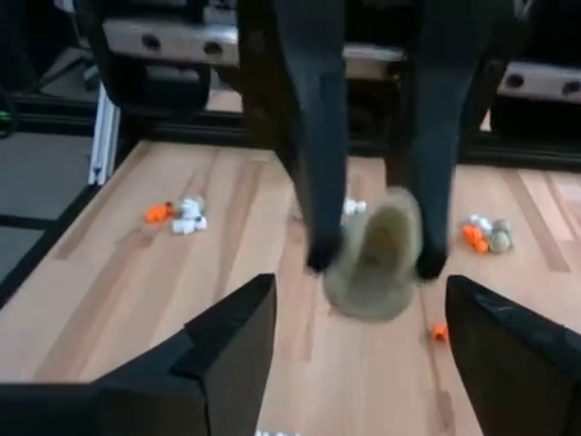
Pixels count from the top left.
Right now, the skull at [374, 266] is 27 millimetres from the gripper tips.
